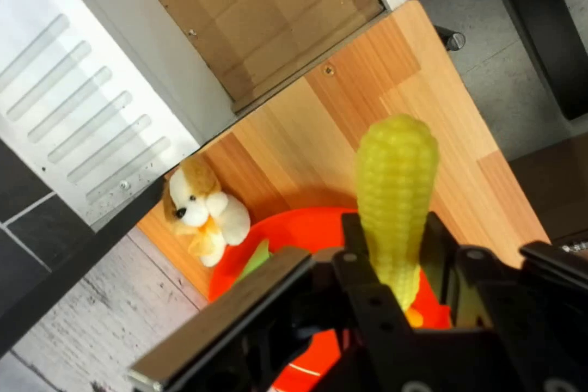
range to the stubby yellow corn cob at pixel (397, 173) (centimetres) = 13.9
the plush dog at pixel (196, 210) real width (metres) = 0.042
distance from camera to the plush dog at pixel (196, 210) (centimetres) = 25.3
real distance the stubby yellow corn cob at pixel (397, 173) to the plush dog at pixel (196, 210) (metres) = 0.158
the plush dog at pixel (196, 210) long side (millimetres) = 61
